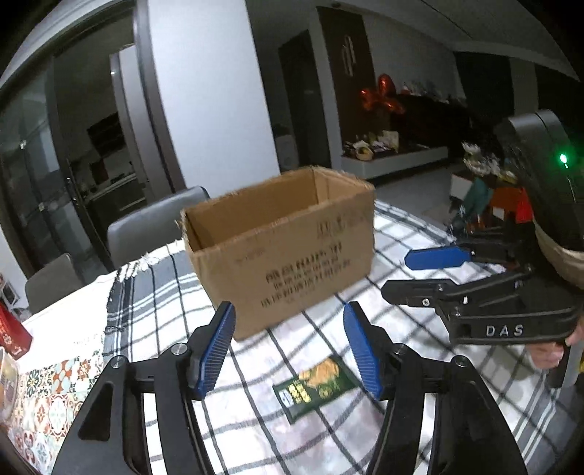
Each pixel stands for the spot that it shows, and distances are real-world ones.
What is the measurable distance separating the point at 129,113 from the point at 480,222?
71.58 inches

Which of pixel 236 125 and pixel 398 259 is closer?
pixel 398 259

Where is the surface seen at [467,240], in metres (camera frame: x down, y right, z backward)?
(-0.006, 0.144, -0.139)

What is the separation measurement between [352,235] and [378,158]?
2270 millimetres

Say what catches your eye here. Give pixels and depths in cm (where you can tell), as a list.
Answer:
- patterned mat [44, 387]
- green snack packet [314, 384]: 21.0 cm
- open cardboard box [281, 249]: 23.7 cm

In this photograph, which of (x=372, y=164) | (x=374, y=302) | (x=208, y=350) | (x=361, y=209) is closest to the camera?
(x=208, y=350)

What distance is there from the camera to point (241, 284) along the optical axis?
23.6 centimetres

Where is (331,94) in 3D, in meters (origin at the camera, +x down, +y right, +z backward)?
(-1.734, 0.474, -2.061)

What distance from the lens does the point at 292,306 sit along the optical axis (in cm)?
29.4

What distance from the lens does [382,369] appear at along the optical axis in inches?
2.68

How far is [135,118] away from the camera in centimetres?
97.5

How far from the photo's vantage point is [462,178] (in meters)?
1.425

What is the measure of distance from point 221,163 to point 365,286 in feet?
3.852

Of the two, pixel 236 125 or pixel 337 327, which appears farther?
pixel 236 125

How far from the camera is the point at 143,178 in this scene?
124.5cm

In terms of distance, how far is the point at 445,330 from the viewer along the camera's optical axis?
0.230 meters

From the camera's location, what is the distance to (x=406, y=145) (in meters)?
2.448

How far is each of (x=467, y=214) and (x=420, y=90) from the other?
319.0 cm
